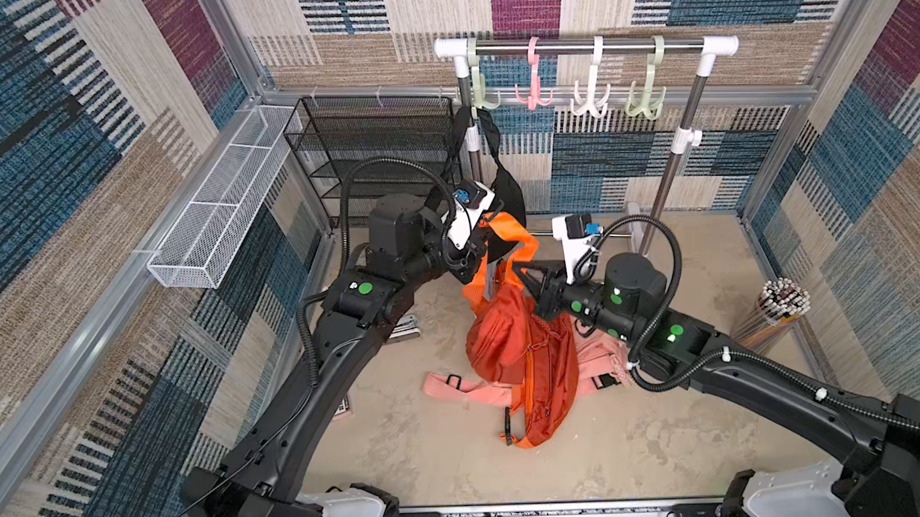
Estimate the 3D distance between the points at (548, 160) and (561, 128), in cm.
9.8
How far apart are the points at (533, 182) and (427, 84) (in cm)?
37.0
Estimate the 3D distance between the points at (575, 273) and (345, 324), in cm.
28.9
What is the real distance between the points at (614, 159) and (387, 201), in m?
0.745
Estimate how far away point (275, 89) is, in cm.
93.2
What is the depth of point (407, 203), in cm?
53.5
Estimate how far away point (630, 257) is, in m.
0.531
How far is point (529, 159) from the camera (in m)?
1.124
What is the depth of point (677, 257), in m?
0.549
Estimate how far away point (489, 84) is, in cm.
96.3
